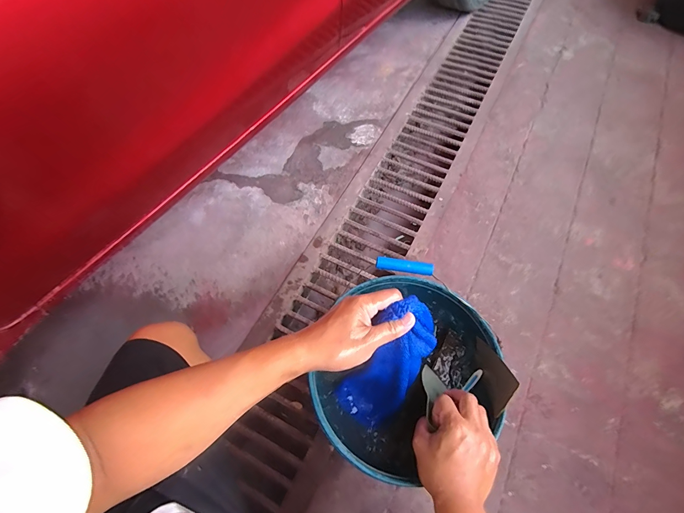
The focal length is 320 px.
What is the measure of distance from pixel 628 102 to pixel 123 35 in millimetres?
1700

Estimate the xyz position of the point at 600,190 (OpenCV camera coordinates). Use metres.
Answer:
(0.857, -0.220, 1.072)

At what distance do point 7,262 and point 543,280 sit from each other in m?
1.201

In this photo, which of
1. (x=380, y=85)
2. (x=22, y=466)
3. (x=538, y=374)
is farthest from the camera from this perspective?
(x=380, y=85)

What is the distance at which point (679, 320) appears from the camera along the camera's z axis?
85.6 centimetres

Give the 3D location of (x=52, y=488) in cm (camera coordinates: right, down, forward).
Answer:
(-21.5, 17.2, 24.0)

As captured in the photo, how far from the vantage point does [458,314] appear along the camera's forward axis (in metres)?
0.596

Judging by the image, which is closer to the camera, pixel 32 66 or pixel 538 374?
pixel 32 66

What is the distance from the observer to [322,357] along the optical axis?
13.85 inches

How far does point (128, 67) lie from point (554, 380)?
1.257 meters

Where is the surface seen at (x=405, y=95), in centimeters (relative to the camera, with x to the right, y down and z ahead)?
(26.2, -66.2, 133.1)

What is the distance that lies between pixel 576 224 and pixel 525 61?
0.870 m

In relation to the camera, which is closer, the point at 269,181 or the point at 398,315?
the point at 398,315

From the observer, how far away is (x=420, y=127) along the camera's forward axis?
1.430 metres

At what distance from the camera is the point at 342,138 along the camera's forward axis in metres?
1.225

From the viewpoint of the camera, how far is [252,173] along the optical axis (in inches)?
46.83

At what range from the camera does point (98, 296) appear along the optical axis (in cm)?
101.2

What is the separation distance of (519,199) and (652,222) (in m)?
0.399

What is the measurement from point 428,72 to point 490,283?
993 mm

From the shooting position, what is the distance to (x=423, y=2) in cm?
167.2

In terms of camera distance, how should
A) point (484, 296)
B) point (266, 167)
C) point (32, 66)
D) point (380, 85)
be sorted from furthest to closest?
point (380, 85)
point (266, 167)
point (484, 296)
point (32, 66)

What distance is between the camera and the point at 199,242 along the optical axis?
1.028 m

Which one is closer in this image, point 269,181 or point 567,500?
point 567,500
